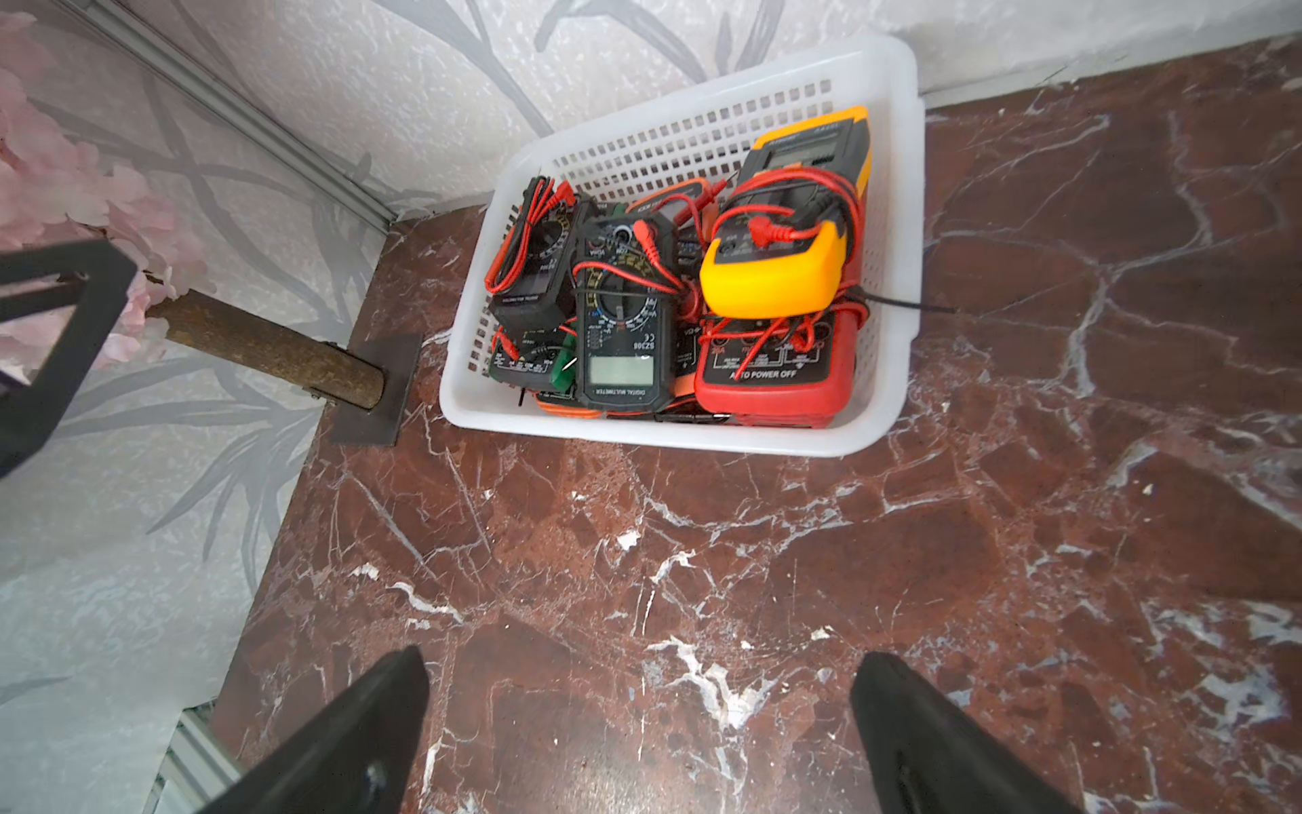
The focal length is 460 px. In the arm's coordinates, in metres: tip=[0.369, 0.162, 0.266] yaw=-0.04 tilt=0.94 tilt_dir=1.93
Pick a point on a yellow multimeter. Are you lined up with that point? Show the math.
Yellow multimeter: at (774, 276)
Spot straight below the gripper: (816, 626)
Gap right in the picture ≈ 0.023 m, after correcting for the viewing angle (in raw pixels, the point is left of the landing spot)
Gap up in the picture ≈ 0.143 m
Picture right, in the arm's axes = (cos(yaw), sin(yaw)) = (cos(-0.04), sin(-0.04)) = (0.999, -0.040)
Picture up, in the arm's axes = (-sin(yaw), cos(yaw)) = (0.040, 0.999)
Move = gap right · picture right + gap up · picture up = 0.023 · (0.999, -0.040) + 0.143 · (0.040, 0.999) = (0.029, 0.142) m
New position = tip + move = (0.369, 0.162) + (0.029, 0.142) = (0.398, 0.304) m
Distance to move = √(0.029² + 0.142²) = 0.145 m
Lined up (within 0.02 m)? 0.145 ≥ 0.02, so no
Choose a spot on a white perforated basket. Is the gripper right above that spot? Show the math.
White perforated basket: at (635, 432)
Spot straight below the gripper: (816, 626)
Gap right in the picture ≈ -0.080 m
Gap up in the picture ≈ 0.107 m
Picture right, in the arm's axes = (cos(yaw), sin(yaw)) = (cos(-0.04), sin(-0.04)) = (0.999, -0.040)
Picture up, in the arm's axes = (-sin(yaw), cos(yaw)) = (0.040, 0.999)
Move = gap right · picture right + gap up · picture up = -0.080 · (0.999, -0.040) + 0.107 · (0.040, 0.999) = (-0.076, 0.110) m
New position = tip + move = (0.369, 0.162) + (-0.076, 0.110) = (0.293, 0.272) m
Distance to move = √((-0.076)² + 0.110²) = 0.134 m
Lined up (within 0.02 m)? 0.134 ≥ 0.02, so no
